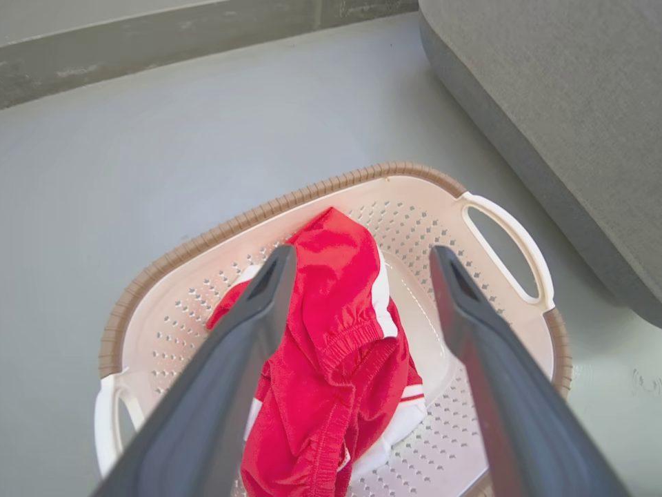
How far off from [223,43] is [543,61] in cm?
40.2

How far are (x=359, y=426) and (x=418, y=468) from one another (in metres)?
0.054

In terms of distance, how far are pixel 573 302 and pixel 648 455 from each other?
18.8cm

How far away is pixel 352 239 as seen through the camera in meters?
0.279

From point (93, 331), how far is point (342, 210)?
0.262 m

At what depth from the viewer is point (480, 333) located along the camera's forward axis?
0.071 metres

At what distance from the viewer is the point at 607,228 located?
319 millimetres

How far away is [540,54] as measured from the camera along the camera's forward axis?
0.302m

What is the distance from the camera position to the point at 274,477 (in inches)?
9.63

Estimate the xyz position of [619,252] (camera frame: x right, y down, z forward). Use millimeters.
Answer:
(292, 5, 320)

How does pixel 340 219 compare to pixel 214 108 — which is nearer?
pixel 340 219

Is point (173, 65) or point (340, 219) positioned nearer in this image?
point (340, 219)

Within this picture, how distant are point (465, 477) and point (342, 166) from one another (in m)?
0.344

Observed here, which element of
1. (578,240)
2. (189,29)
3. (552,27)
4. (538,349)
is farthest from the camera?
(189,29)

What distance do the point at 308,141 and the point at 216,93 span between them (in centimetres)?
13.9

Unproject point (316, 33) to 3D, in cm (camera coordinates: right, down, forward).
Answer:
(-2.4, -33.8, 51.9)

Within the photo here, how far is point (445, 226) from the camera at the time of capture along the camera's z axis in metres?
0.299

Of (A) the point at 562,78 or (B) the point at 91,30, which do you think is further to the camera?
(B) the point at 91,30

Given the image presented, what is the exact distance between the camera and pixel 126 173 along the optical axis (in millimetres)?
390

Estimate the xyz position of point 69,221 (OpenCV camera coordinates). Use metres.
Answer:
(-0.275, -0.029, 0.362)

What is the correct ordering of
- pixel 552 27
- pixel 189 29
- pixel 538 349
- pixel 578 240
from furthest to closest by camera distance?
pixel 189 29
pixel 578 240
pixel 552 27
pixel 538 349

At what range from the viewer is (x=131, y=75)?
1.439 ft

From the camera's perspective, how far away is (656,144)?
0.251 metres
